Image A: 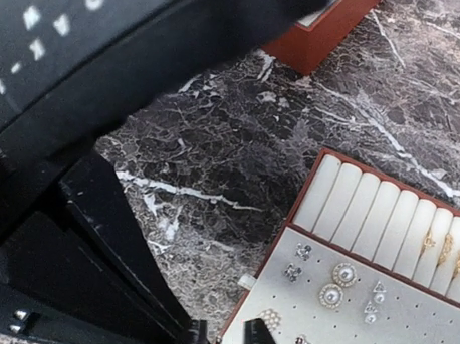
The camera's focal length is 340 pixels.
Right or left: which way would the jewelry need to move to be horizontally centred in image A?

left

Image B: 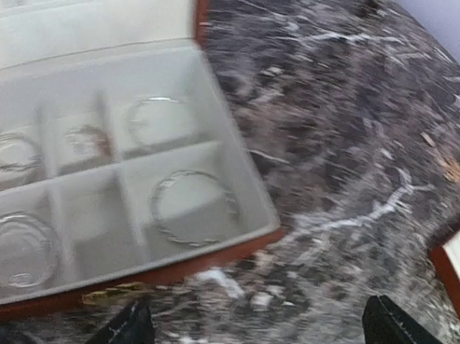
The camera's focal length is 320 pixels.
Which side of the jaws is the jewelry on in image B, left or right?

left

